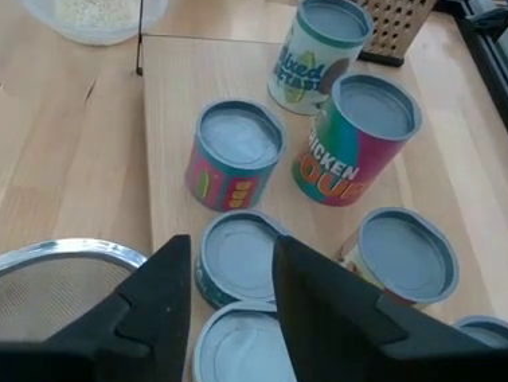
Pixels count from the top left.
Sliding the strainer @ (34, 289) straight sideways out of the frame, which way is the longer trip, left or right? right
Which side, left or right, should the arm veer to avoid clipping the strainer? right
